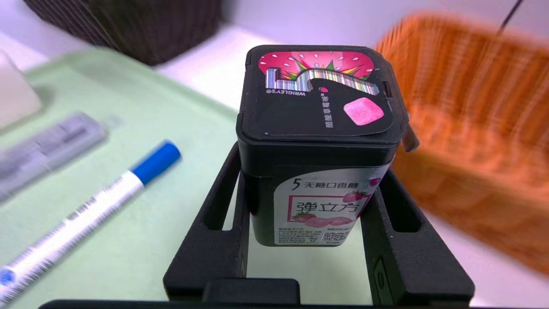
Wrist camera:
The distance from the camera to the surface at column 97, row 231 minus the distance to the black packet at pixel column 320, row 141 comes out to 5 inches.
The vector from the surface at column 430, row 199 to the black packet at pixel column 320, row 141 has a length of 7 inches.
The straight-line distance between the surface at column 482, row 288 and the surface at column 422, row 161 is 4 inches.
